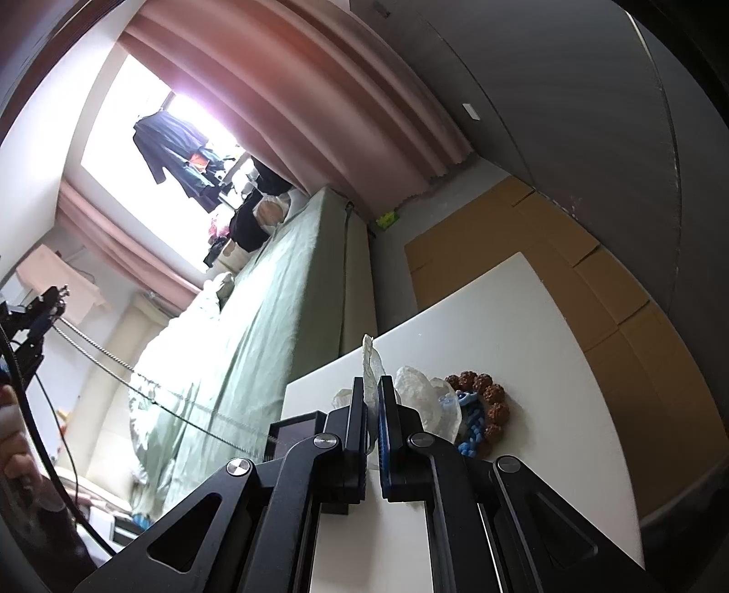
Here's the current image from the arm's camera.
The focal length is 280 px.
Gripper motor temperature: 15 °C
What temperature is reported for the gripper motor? 15 °C
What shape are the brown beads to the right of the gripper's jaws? The brown beads are roughly round.
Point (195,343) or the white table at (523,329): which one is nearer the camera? The white table at (523,329).
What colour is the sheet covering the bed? The sheet covering the bed is pale green.
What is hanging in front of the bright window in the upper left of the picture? Clothes
